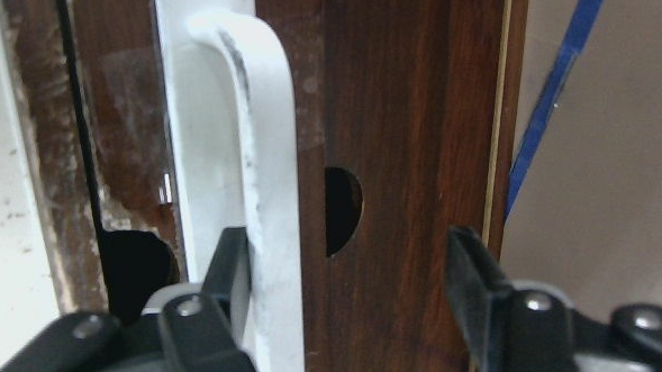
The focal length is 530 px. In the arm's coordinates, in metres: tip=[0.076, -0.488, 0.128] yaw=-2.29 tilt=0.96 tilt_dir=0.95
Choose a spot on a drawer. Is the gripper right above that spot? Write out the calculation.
Drawer: pixel (415, 54)
Going straight down, the gripper lands at: (348, 247)
Error right in the picture ≈ -0.034 m (measured parallel to the ground, though from here the point appears right of the landing spot)
Error up in the picture ≈ 0.048 m
Picture right, in the arm's axes = (cos(yaw), sin(yaw)) = (cos(-2.29), sin(-2.29)) = (-0.659, -0.752)
Picture up, in the arm's axes = (-sin(yaw), cos(yaw)) = (0.752, -0.659)
Move = error right × picture right + error up × picture up = -0.034 × (-0.659, -0.752) + 0.048 × (0.752, -0.659) = (0.059, -0.006) m
New position = tip + move = (0.076, -0.488) + (0.059, -0.006) = (0.135, -0.494) m
Length of the move = √(0.059² + (-0.006)²) = 0.059 m
Lined up (within 0.02 m)? 0.059 ≥ 0.02, so no
